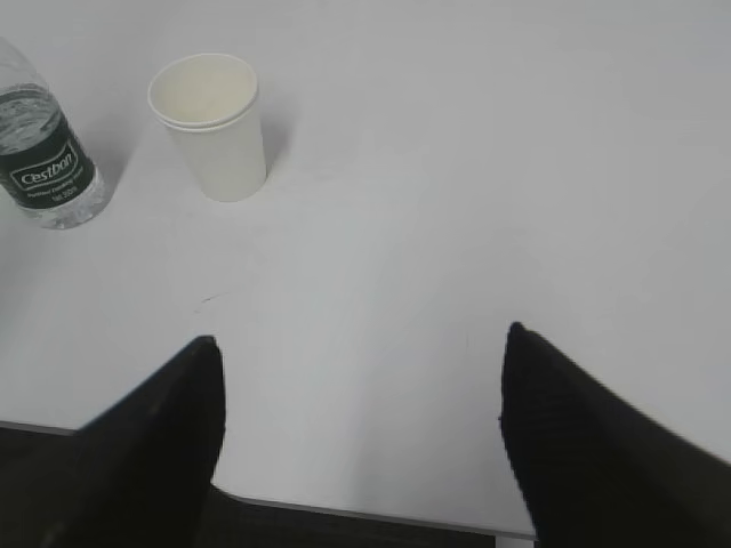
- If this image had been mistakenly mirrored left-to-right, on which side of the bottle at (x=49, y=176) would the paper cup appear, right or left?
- Left.
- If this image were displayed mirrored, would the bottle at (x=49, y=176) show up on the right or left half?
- Right.
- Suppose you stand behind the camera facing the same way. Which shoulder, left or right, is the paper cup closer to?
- Left.
